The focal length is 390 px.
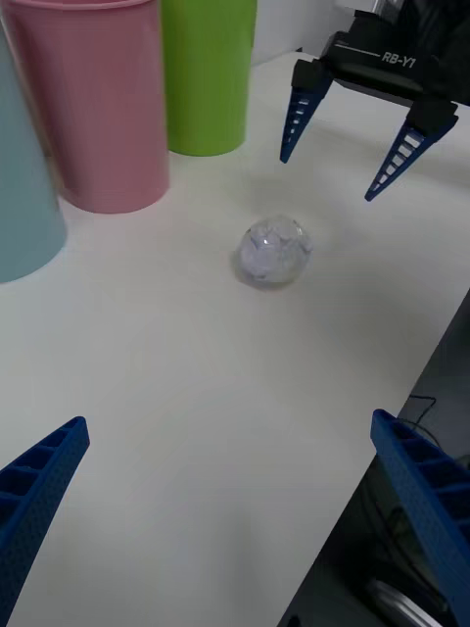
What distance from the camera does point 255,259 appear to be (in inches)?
16.01

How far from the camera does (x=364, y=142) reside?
681mm

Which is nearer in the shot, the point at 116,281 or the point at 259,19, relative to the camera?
the point at 116,281

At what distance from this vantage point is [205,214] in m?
0.518

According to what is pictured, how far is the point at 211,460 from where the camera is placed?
31.4 centimetres

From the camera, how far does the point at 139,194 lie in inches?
19.55

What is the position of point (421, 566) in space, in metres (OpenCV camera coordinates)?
(0.288, 0.385, 0.584)

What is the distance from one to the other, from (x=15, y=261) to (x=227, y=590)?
365 millimetres

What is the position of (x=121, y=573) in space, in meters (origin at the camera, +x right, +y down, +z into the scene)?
(-0.077, 0.178, 0.263)

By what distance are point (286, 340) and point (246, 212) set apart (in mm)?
215

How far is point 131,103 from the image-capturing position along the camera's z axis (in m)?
0.404

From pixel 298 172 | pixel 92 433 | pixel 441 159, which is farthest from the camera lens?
pixel 441 159

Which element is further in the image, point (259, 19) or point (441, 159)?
point (259, 19)

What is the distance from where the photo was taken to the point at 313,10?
0.963 meters

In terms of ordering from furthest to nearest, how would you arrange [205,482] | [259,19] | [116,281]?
1. [259,19]
2. [116,281]
3. [205,482]

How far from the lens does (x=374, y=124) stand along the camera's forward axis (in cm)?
72.9

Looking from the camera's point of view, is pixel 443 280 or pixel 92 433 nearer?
pixel 92 433

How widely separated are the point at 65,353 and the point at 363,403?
0.286 metres

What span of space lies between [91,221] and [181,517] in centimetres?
37.1

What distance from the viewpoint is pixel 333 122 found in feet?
2.368

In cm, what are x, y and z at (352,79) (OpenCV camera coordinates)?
(11.6, -23.0, 37.2)

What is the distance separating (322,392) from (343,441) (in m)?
0.048

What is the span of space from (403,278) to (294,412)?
9.08 inches
